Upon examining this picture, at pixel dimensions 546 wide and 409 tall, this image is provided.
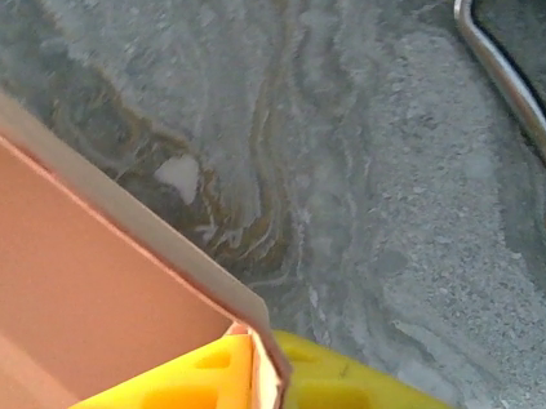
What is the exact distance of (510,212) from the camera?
213mm

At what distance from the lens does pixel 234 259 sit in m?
0.22

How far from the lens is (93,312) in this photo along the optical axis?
0.21 m

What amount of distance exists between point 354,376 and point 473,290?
0.15 metres

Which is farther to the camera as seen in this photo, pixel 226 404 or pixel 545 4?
pixel 545 4

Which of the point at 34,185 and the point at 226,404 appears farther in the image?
the point at 34,185

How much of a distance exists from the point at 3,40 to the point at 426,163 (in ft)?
0.68

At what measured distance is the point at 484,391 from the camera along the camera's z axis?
0.684 feet

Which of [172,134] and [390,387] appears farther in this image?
[172,134]

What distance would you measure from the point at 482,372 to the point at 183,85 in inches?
6.84

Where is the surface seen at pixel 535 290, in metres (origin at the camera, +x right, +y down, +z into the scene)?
(0.106, 0.035, 0.210)

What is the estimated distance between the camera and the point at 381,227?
8.49 inches

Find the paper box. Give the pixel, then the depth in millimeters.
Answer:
(3,272), 208 millimeters

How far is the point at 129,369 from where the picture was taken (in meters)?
0.21

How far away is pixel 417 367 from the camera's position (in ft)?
0.69

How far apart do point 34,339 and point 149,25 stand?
14.7 cm

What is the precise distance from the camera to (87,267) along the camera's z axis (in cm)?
20.8

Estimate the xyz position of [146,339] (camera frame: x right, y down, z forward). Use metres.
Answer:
(-0.052, 0.055, 0.206)
